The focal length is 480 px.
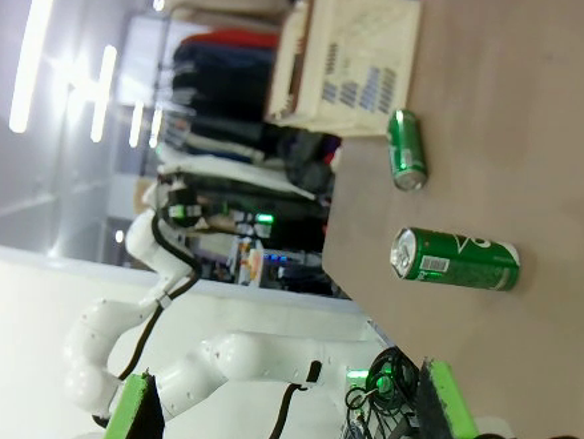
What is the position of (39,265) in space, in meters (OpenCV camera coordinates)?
(-1.018, 0.183, 1.761)

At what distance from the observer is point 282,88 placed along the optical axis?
1.09 metres

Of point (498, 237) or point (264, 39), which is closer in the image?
point (498, 237)

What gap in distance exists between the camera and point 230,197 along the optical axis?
1.97 metres

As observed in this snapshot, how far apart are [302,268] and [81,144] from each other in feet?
7.38

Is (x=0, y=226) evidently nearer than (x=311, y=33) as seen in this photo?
No

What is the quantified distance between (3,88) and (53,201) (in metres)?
1.15

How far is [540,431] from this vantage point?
0.37m

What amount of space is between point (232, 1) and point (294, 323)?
1.64 metres

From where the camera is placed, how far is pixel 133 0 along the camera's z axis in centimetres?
417.8

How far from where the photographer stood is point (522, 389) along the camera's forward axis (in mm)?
415

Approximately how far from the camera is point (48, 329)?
68.17 inches

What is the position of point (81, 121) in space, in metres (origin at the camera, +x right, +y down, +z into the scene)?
(-1.831, -0.862, 3.895)

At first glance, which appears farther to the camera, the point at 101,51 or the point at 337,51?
the point at 101,51

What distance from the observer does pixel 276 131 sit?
6.825 ft

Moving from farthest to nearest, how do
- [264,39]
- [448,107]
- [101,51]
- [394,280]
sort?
[101,51] > [264,39] > [394,280] > [448,107]

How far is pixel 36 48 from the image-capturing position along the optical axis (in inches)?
112.98

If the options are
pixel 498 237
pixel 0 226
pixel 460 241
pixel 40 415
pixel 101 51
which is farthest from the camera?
pixel 101 51

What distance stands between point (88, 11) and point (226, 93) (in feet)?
8.05

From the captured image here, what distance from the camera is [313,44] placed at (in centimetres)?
76.8

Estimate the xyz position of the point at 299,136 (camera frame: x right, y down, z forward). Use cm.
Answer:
(3.4, -34.3, 197.3)

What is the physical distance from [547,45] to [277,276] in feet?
9.75

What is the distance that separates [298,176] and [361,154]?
37.48 inches
